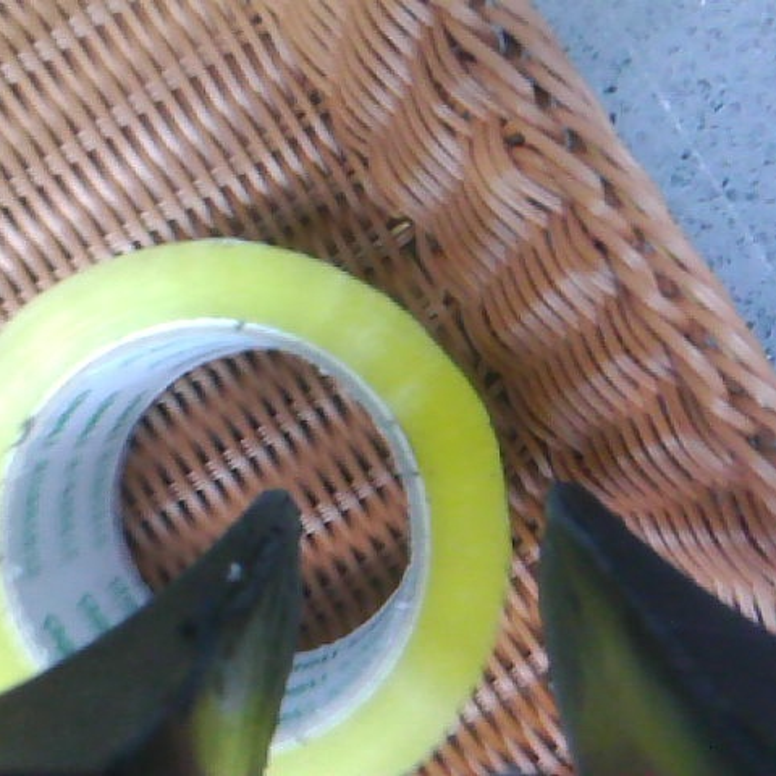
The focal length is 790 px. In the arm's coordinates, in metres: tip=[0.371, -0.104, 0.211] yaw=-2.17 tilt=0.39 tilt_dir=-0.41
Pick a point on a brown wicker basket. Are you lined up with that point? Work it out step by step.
Brown wicker basket: pixel (421, 144)
Going straight down, the gripper lands at: (418, 539)
Gap right in the image ≈ -0.004 m
Gap up in the image ≈ 0.082 m
Image right, in the arm's axes = (cos(yaw), sin(yaw)) = (cos(-2.17), sin(-2.17)) = (-0.564, -0.826)
Image up, in the arm's axes = (-sin(yaw), cos(yaw)) = (0.826, -0.564)
Move = gap right * image right + gap up * image up = -0.004 * (-0.564, -0.826) + 0.082 * (0.826, -0.564) = (0.070, -0.043) m
Target = tip + move = (0.371, -0.104) + (0.070, -0.043) = (0.441, -0.147) m
Distance to move = sqrt(0.070^2 + (-0.043)^2) = 0.082 m
Lined up (within 0.02 m)? 0.082 >= 0.02, so no
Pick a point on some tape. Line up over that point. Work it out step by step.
Tape: pixel (26, 574)
Going straight down, the gripper lands at: (418, 539)
Gap right in the image ≈ -0.075 m
Gap up in the image ≈ -0.011 m
Image right, in the arm's axes = (cos(yaw), sin(yaw)) = (cos(-2.17), sin(-2.17)) = (-0.564, -0.826)
Image up, in the arm's axes = (-sin(yaw), cos(yaw)) = (0.826, -0.564)
Move = gap right * image right + gap up * image up = -0.075 * (-0.564, -0.826) + (-0.011) * (0.826, -0.564) = (0.033, 0.068) m
Target = tip + move = (0.371, -0.104) + (0.033, 0.068) = (0.404, -0.036) m
Distance to move = sqrt(0.033^2 + 0.068^2) = 0.076 m
Lined up before moving (within 0.02 m)? 0.076 >= 0.02, so no
